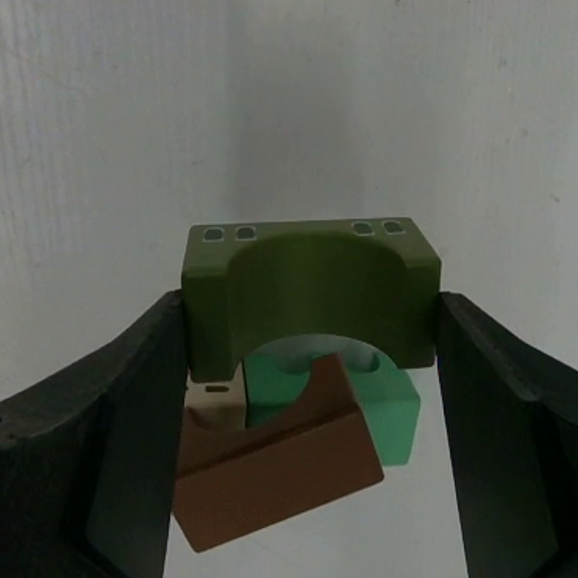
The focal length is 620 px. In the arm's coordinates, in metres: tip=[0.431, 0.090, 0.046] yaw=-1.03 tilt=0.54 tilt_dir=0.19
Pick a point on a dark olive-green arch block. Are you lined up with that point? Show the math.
Dark olive-green arch block: at (261, 283)
Spot straight below the gripper: (315, 278)
Gap right in the picture ~ -0.013 m
Gap up in the picture ~ 0.001 m
Picture right, in the arm's axes = (cos(yaw), sin(yaw)) = (cos(-1.03), sin(-1.03)) = (0.515, -0.857)
Picture up, in the arm's axes = (-sin(yaw), cos(yaw)) = (0.857, 0.515)
Move = gap right * picture right + gap up * picture up = -0.013 * (0.515, -0.857) + 0.001 * (0.857, 0.515) = (-0.006, 0.012) m
Target = tip + move = (0.431, 0.090) + (-0.006, 0.012) = (0.425, 0.102) m
Distance to move = sqrt((-0.006)**2 + 0.012**2) = 0.013 m
Lined up (within 0.02 m)? 0.013 < 0.02, so yes
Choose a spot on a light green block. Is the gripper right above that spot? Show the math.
Light green block: at (386, 392)
Spot straight below the gripper: (315, 278)
Gap right in the picture ~ 0.030 m
Gap up in the picture ~ -0.062 m
Picture right, in the arm's axes = (cos(yaw), sin(yaw)) = (cos(-1.03), sin(-1.03)) = (0.515, -0.857)
Picture up, in the arm's axes = (-sin(yaw), cos(yaw)) = (0.857, 0.515)
Move = gap right * picture right + gap up * picture up = 0.030 * (0.515, -0.857) + (-0.062) * (0.857, 0.515) = (-0.038, -0.058) m
Target = tip + move = (0.431, 0.090) + (-0.038, -0.058) = (0.393, 0.032) m
Distance to move = sqrt((-0.038)**2 + (-0.058)**2) = 0.069 m
Lined up (within 0.02 m)? 0.069 >= 0.02, so no
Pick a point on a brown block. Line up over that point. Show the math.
Brown block: at (252, 478)
Spot straight below the gripper: (315, 278)
Gap right in the picture ~ -0.019 m
Gap up in the picture ~ -0.063 m
Picture right, in the arm's axes = (cos(yaw), sin(yaw)) = (cos(-1.03), sin(-1.03)) = (0.515, -0.857)
Picture up, in the arm's axes = (-sin(yaw), cos(yaw)) = (0.857, 0.515)
Move = gap right * picture right + gap up * picture up = -0.019 * (0.515, -0.857) + (-0.063) * (0.857, 0.515) = (-0.064, -0.016) m
Target = tip + move = (0.431, 0.090) + (-0.064, -0.016) = (0.367, 0.074) m
Distance to move = sqrt((-0.064)**2 + (-0.016)**2) = 0.066 m
Lined up before the move (within 0.02 m)? 0.066 >= 0.02, so no
